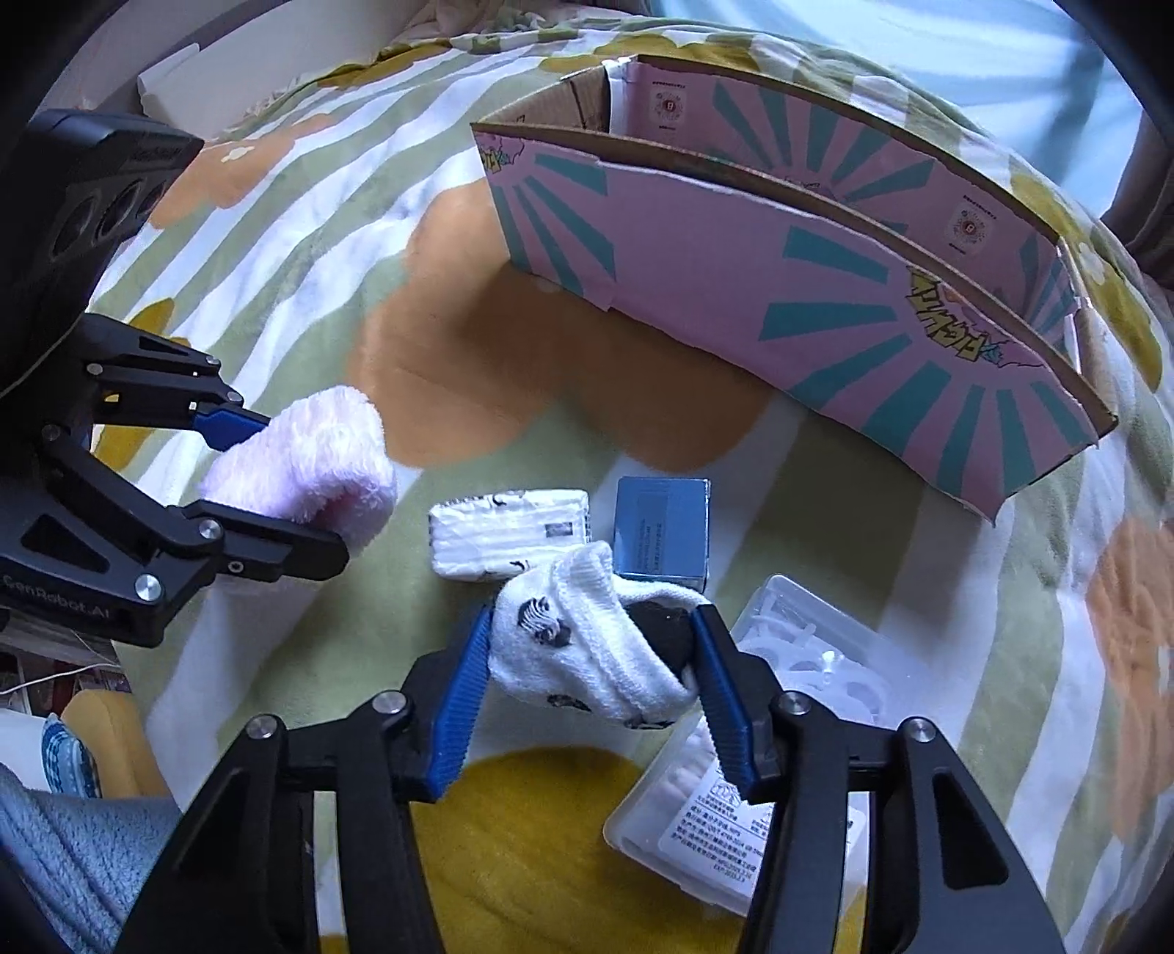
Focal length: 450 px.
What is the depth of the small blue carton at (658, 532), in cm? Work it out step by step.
Actual size ~ 3.3 cm
Edges: (613, 531), (708, 535)
Size in pixels = sqrt((708 - 613)**2 + (535 - 531)**2) = 95 px
Distance from the camera = focal length * actual size / size in pixels = 450 * 3.3 / 95 = 15.6 cm
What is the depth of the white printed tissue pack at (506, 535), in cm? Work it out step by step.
Actual size ~ 4.7 cm
Edges: (429, 539), (590, 532)
Size in pixels = sqrt((590 - 429)**2 + (539 - 532)**2) = 161 px
Distance from the camera = focal length * actual size / size in pixels = 450 * 4.7 / 161 = 13.1 cm
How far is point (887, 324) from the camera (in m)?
0.13
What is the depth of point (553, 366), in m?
0.22
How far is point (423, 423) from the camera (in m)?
0.21
